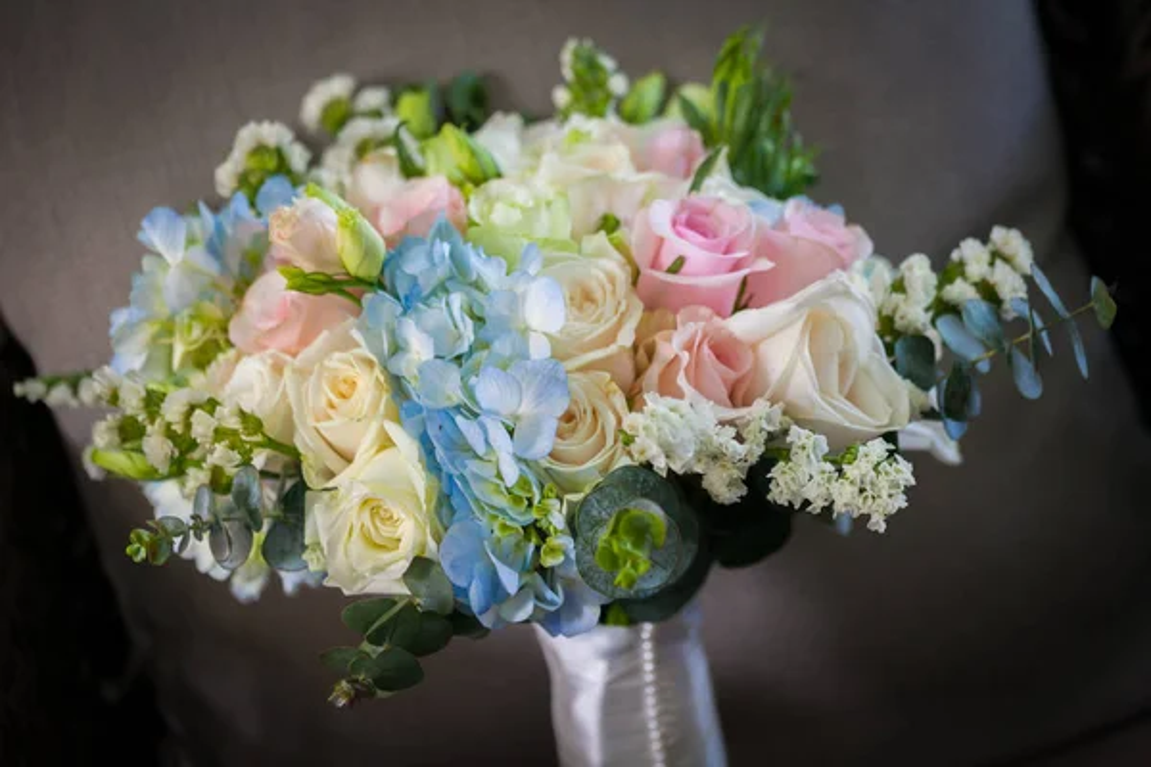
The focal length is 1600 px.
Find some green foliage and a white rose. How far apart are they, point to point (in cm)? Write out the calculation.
Green foliage: at (752, 121), depth ≈ 65.1 cm
White rose: at (823, 363), depth ≈ 52.9 cm
Gap in the image plane ≈ 10.0 cm
Depth gap = 65.1 − 52.9 = 12.2 cm
Total distance = √(gap in the image plane² + depth gap²) = √(10.0² + 12.2²) = 15.8 cm
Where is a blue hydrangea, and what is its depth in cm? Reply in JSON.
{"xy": [484, 417], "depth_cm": 50.0}
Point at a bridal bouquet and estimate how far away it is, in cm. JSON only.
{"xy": [534, 353], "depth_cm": 51.1}
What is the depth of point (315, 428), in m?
0.530
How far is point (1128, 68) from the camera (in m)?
0.828
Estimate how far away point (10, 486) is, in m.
0.735
